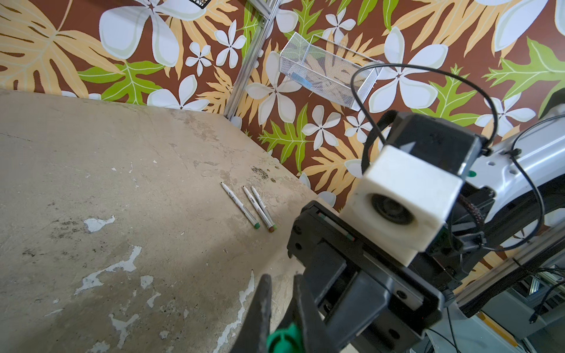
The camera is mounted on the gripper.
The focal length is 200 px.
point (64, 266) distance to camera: 204 millimetres.
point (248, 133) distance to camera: 870 millimetres.
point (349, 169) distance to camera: 694 millimetres.
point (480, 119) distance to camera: 515 millimetres.
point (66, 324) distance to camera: 176 millimetres.
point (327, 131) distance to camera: 707 millimetres.
